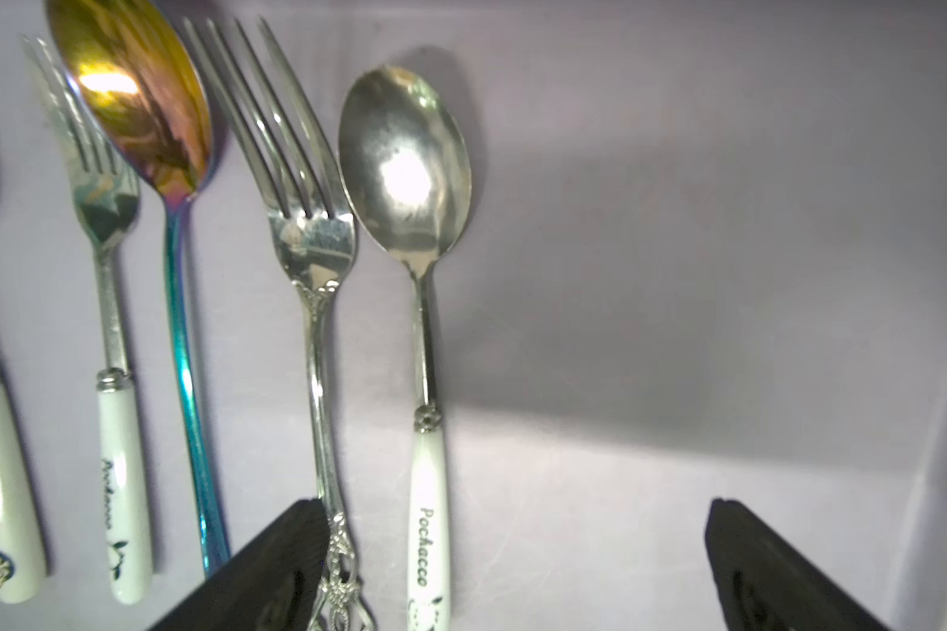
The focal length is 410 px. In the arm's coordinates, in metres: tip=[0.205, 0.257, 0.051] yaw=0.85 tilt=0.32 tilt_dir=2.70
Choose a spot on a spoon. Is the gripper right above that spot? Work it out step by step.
Spoon: pixel (400, 140)
Where the gripper would land: (527, 437)
Offset right in the picture ~ -0.031 m
Offset up in the picture ~ 0.084 m
Picture right, in the arm's axes = (cos(yaw), sin(yaw)) = (cos(0.85), sin(0.85)) = (0.660, 0.751)
Picture up, in the arm's axes = (-sin(yaw), cos(yaw)) = (-0.751, 0.660)
Move = offset right * picture right + offset up * picture up = -0.031 * (0.660, 0.751) + 0.084 * (-0.751, 0.660) = (-0.084, 0.032) m
Goal = tip + move = (0.205, 0.257) + (-0.084, 0.032) = (0.121, 0.289) m
Length of the move = sqrt((-0.084)**2 + 0.032**2) = 0.090 m
Lined up (within 0.02 m)? 0.090 >= 0.02, so no
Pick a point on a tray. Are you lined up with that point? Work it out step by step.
Tray: pixel (786, 148)
Where the gripper would land: (527, 437)
Offset right in the picture ~ 0.071 m
Offset up in the picture ~ 0.083 m
Picture right, in the arm's axes = (cos(yaw), sin(yaw)) = (cos(0.85), sin(0.85)) = (0.660, 0.751)
Picture up, in the arm's axes = (-sin(yaw), cos(yaw)) = (-0.751, 0.660)
Move = offset right * picture right + offset up * picture up = 0.071 * (0.660, 0.751) + 0.083 * (-0.751, 0.660) = (-0.015, 0.108) m
Goal = tip + move = (0.205, 0.257) + (-0.015, 0.108) = (0.190, 0.365) m
Length of the move = sqrt((-0.015)**2 + 0.108**2) = 0.109 m
Lined up (within 0.02 m)? 0.109 >= 0.02, so no
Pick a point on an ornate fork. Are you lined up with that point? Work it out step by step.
Ornate fork: pixel (307, 209)
Where the gripper would land: (527, 437)
Offset right in the picture ~ -0.067 m
Offset up in the picture ~ 0.069 m
Picture right, in the arm's axes = (cos(yaw), sin(yaw)) = (cos(0.85), sin(0.85)) = (0.660, 0.751)
Picture up, in the arm's axes = (-sin(yaw), cos(yaw)) = (-0.751, 0.660)
Move = offset right * picture right + offset up * picture up = -0.067 * (0.660, 0.751) + 0.069 * (-0.751, 0.660) = (-0.096, -0.005) m
Goal = tip + move = (0.205, 0.257) + (-0.096, -0.005) = (0.109, 0.252) m
Length of the move = sqrt((-0.096)**2 + (-0.005)**2) = 0.096 m
Lined up (within 0.02 m)? 0.096 >= 0.02, so no
